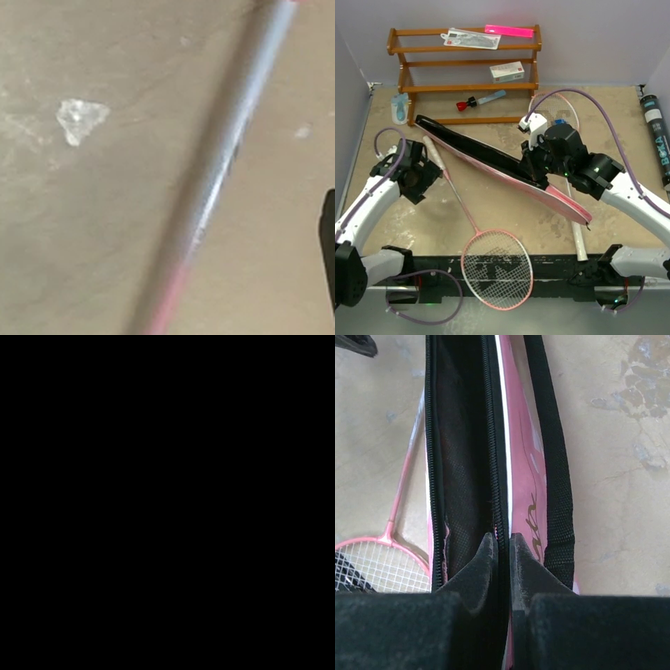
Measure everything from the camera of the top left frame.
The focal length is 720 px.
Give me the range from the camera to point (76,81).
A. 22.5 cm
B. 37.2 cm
A.

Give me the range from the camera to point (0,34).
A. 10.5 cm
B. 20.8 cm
B.

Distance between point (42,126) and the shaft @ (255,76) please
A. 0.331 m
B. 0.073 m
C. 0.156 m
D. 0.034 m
B.

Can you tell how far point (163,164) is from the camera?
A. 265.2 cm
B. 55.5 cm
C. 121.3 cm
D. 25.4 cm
D.

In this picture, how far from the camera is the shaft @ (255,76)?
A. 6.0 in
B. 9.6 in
B.

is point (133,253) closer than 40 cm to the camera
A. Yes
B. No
A.

